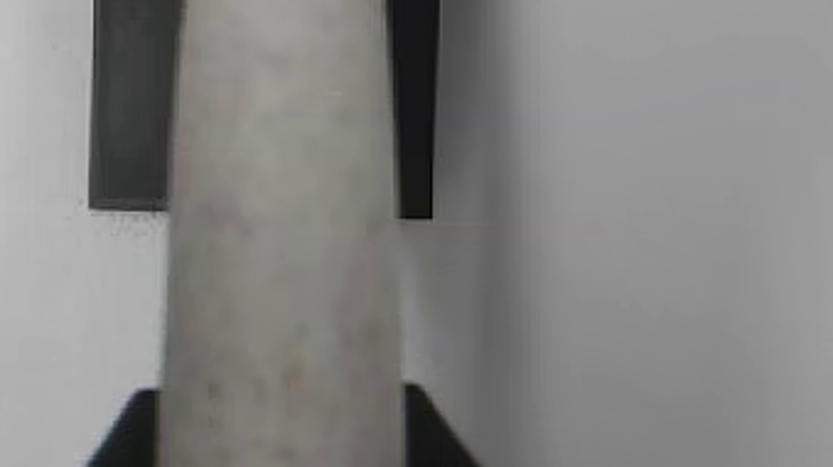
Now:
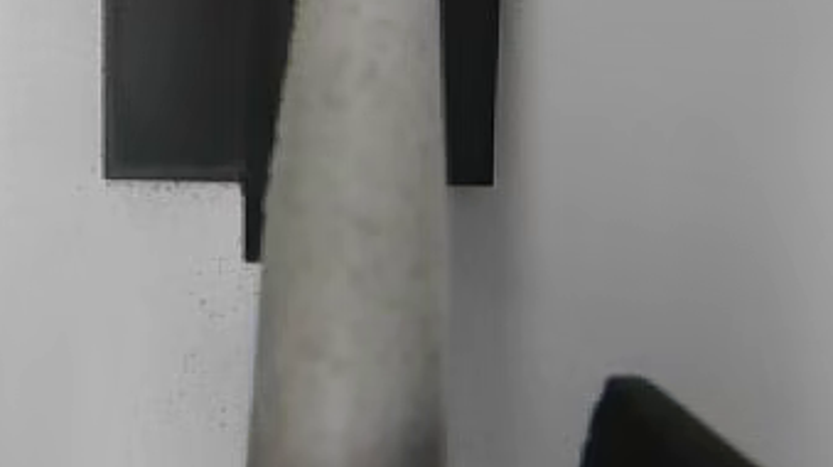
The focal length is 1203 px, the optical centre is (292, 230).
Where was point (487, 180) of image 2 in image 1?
[428, 214]
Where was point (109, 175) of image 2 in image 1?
[93, 206]
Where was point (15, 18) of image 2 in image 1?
[17, 69]
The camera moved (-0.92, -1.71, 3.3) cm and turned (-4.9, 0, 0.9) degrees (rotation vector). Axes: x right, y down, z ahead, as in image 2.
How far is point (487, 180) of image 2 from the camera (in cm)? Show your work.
Match in image 1: (428, 214)
Lens distortion: small
Corrected for the turn = (428, 214) rotated by (4.9, 0, -0.9) degrees = (428, 109)
Parallax in y = 109 − 180 = -71 px
Pixels from centre = 109 − 230 = -121 px
Depth = (focal length × move down − pixels from centre × move ahead) ÷ parallax = (1203 × (-1.71) − (-121) × 3.3) ÷ (-71) = (-2057.13 − (-399.3)) ÷ (-71) = -1657.83 ÷ (-71) = 23.3 cm
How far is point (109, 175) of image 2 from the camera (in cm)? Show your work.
Match in image 1: (93, 206)
Lens distortion: small
Corrected for the turn = (93, 206) rotated by (4.9, 0, -0.9) degrees = (91, 106)
Parallax in y = 106 − 175 = -69 px
Pixels from centre = 106 − 230 = -124 px
Depth = (focal length × move down − pixels from centre × move ahead) ÷ parallax = (1203 × (-1.71) − (-124) × 3.3) ÷ (-69) = (-2057.13 − (-409.2)) ÷ (-69) = -1647.93 ÷ (-69) = 23.9 cm
